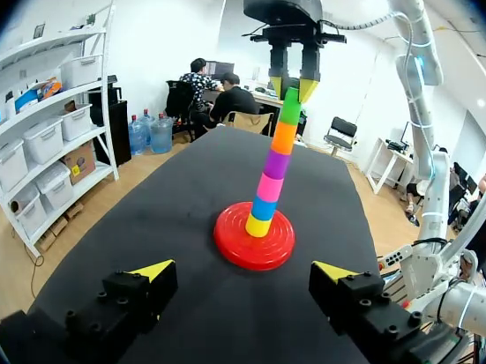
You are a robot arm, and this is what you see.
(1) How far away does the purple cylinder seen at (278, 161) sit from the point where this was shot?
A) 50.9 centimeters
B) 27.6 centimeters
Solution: B
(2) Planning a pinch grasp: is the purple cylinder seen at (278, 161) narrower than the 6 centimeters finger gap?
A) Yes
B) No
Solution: A
